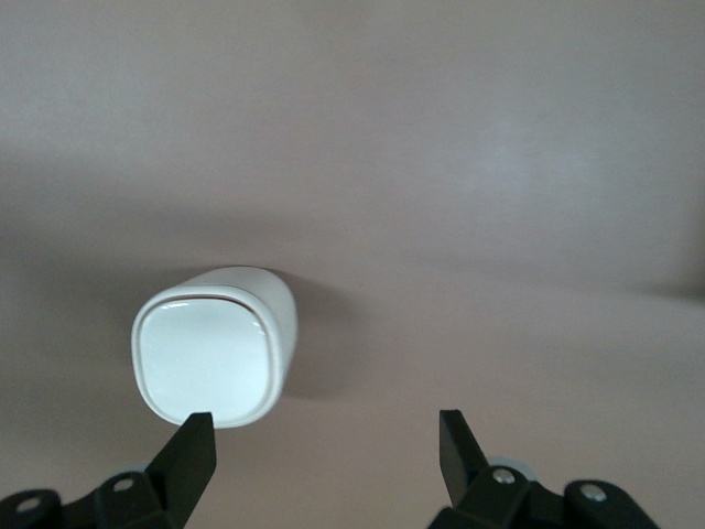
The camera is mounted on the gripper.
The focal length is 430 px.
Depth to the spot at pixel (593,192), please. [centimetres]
46.1 centimetres.
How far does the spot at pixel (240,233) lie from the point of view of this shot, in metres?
0.479 metres.
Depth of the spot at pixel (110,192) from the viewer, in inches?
18.6 inches.
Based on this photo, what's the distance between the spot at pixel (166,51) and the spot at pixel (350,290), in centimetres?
32.2 centimetres.
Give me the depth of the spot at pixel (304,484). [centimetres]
54.3 centimetres.
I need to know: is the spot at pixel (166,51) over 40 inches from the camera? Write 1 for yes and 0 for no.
0
